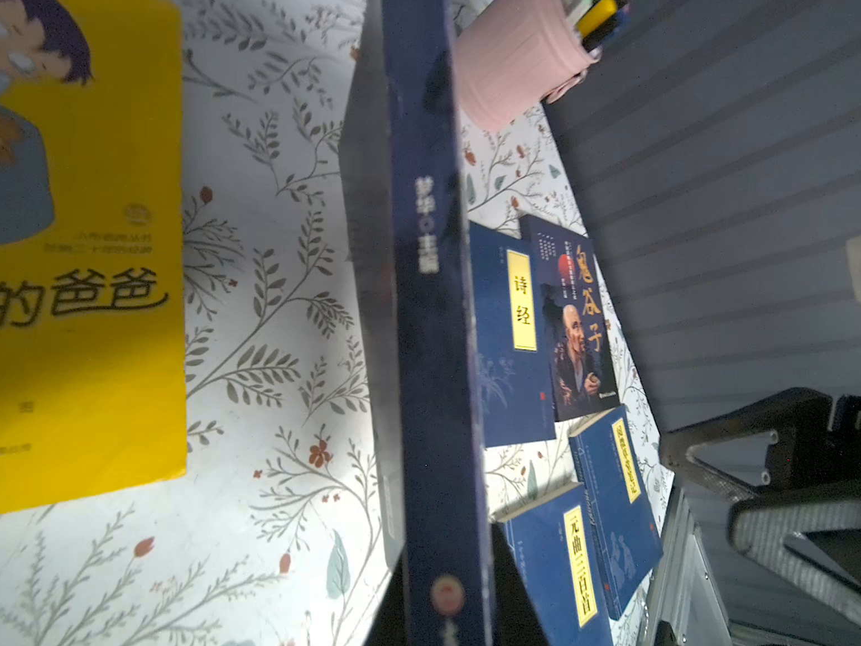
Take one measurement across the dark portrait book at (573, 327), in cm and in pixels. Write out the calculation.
True size ≈ 21.0 cm
Edge pixels: (554, 223), (589, 413)
Size in the image = √((589 - 554)² + (413 - 223)²) = 193 px
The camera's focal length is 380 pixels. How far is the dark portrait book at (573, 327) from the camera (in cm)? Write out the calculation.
Distance from the camera = focal length · true size / size in the image = 380 · 21.0 / 193 = 41.3 cm
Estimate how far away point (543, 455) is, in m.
0.370
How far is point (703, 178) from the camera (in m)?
0.465
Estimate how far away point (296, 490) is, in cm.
20.0
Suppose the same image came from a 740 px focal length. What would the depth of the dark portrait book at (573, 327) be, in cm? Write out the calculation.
Distance from the camera = focal length · true size / size in the image = 740 · 21.0 / 193 = 80.5 cm
